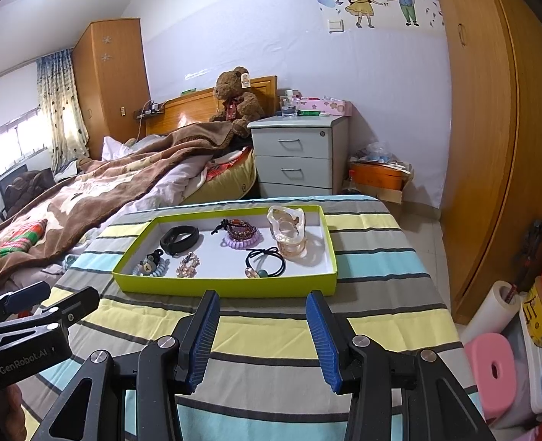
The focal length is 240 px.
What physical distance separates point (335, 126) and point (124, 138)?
76.02 inches

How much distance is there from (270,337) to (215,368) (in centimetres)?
6.0

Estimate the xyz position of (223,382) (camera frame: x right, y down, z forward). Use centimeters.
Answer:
(-4.0, 13.6, 16.3)

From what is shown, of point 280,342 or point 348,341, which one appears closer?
point 348,341

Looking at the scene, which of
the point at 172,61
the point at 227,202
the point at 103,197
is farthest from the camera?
the point at 172,61

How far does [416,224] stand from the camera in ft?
3.938

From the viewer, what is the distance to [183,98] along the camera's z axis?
5.498ft

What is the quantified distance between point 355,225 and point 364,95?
116.6 cm

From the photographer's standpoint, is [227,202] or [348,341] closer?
[348,341]

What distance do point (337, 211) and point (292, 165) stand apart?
718 millimetres

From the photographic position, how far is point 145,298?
0.829 feet

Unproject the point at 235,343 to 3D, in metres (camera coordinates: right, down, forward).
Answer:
(-0.033, 0.115, 0.197)

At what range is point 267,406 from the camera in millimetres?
141

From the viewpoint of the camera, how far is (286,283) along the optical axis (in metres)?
0.229

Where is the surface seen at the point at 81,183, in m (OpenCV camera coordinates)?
(-1.353, -0.300, 1.271)

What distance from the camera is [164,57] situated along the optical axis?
165.1 cm

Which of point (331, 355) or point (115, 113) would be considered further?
point (115, 113)

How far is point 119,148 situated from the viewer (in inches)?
65.26

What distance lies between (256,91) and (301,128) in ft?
1.963

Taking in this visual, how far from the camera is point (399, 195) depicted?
1.065 meters

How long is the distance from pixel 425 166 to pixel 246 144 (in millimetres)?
1046

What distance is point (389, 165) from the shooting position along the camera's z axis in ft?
3.713

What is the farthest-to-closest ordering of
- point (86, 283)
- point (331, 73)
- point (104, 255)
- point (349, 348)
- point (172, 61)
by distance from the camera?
point (172, 61) → point (331, 73) → point (104, 255) → point (86, 283) → point (349, 348)
